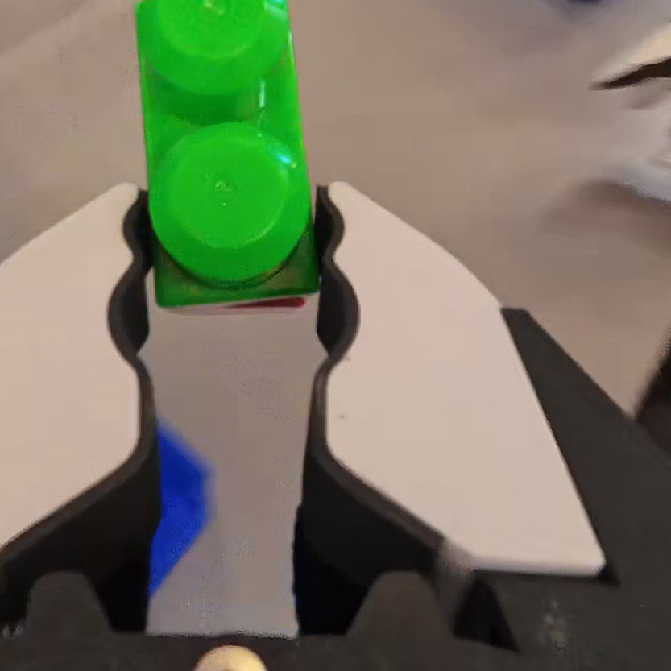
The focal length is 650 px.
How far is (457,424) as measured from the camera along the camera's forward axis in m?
0.080

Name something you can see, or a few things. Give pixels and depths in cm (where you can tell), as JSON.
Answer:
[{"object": "grey table", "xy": [429, 135], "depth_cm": 43.3}, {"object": "two-stud green block", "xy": [220, 118]}]

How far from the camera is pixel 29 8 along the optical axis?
36.5 centimetres

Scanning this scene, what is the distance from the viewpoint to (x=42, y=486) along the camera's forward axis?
67 millimetres

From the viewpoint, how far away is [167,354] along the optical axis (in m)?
0.329

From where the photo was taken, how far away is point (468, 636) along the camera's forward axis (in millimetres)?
73

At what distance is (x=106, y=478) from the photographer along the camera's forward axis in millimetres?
69

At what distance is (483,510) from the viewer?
7.2 cm
